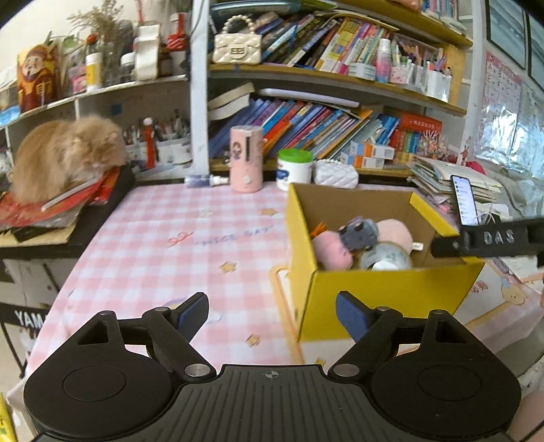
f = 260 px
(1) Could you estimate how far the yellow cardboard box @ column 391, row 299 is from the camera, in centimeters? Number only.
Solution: 25.6
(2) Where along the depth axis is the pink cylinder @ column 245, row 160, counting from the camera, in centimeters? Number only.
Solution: 60.0
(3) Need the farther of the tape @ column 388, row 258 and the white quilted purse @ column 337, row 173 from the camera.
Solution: white quilted purse
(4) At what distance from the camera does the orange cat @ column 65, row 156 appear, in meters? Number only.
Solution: 0.452
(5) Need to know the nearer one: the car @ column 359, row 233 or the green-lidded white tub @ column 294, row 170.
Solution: car
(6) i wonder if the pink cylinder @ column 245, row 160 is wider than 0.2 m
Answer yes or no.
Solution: No
